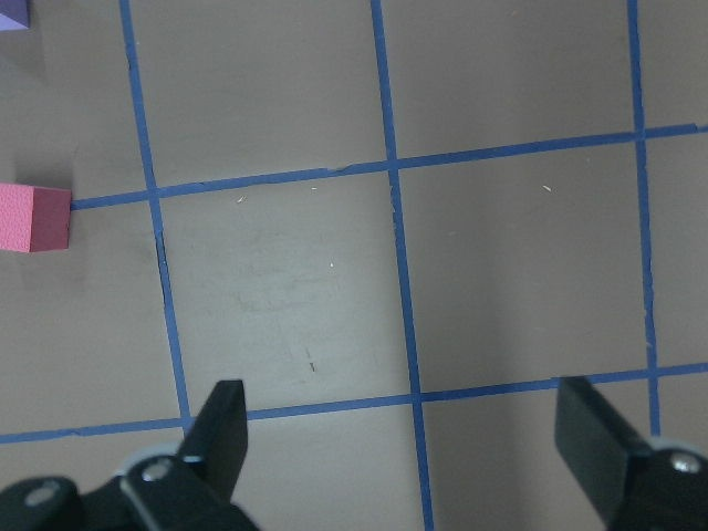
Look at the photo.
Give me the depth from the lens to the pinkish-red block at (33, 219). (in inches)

18.2 inches

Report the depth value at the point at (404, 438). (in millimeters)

540 millimeters

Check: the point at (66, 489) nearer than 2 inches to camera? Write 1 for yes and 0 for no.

0

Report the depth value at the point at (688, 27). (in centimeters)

48.9 centimeters

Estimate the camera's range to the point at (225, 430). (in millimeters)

122 millimeters

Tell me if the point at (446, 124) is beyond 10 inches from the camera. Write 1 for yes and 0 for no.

1

